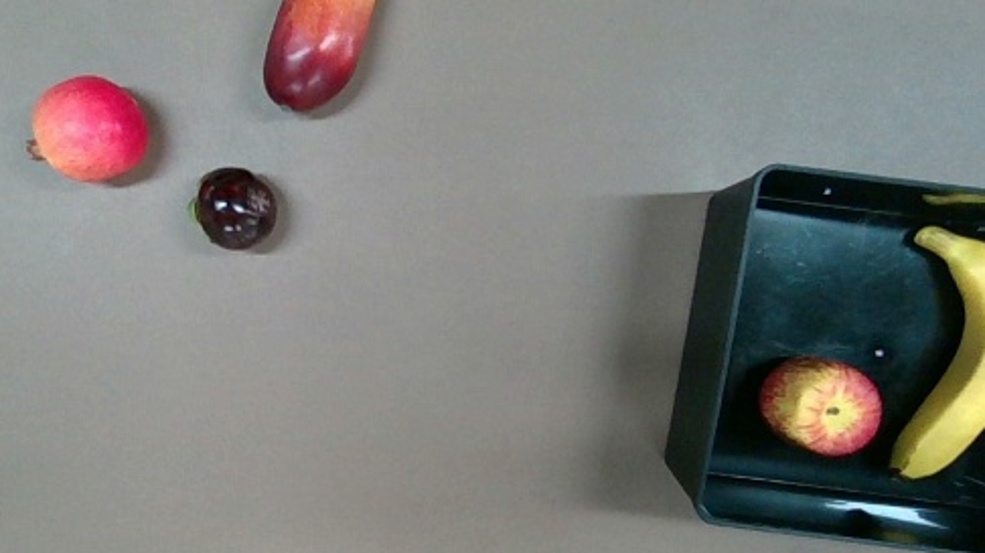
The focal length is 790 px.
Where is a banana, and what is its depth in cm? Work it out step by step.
Position in the image: (983, 375)
Endpoints: (951, 462), (974, 239)
Span in the image = √((974 − 951)² + (462 − 239)²) = 224 px
Physical span ≈ 16.5 cm
Depth = focal length × physical span ÷ span in the image = 790 × 16.5 ÷ 224 = 58.2 cm
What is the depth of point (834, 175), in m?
0.50
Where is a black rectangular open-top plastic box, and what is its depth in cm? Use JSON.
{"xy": [811, 268], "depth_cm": 60.3}
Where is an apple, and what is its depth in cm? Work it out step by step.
Position in the image: (821, 402)
Endpoints: (803, 445), (839, 362)
Span in the image = √((839 − 803)² + (445 − 362)²) = 90 px
Physical span ≈ 6.5 cm
Depth = focal length × physical span ÷ span in the image = 790 × 6.5 ÷ 90 = 57.1 cm
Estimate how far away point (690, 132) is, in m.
0.60
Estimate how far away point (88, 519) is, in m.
0.66
